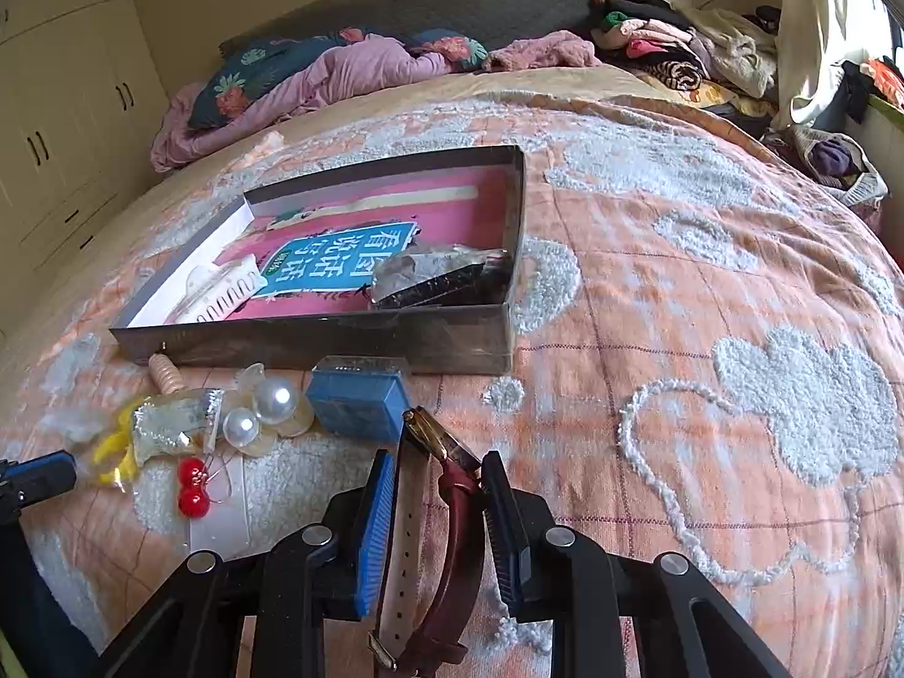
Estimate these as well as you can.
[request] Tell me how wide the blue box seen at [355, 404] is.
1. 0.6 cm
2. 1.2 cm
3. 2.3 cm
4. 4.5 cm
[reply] 4. 4.5 cm
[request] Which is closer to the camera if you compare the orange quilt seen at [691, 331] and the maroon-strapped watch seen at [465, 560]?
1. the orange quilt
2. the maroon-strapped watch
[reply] 2. the maroon-strapped watch
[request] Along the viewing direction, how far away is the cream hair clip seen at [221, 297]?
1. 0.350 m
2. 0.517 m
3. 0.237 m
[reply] 3. 0.237 m
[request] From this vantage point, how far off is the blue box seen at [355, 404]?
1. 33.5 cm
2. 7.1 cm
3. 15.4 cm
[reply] 3. 15.4 cm
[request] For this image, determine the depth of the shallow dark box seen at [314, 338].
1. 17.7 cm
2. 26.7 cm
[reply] 1. 17.7 cm
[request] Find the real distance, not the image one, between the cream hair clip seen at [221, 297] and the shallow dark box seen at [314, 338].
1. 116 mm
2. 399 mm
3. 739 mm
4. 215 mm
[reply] 1. 116 mm
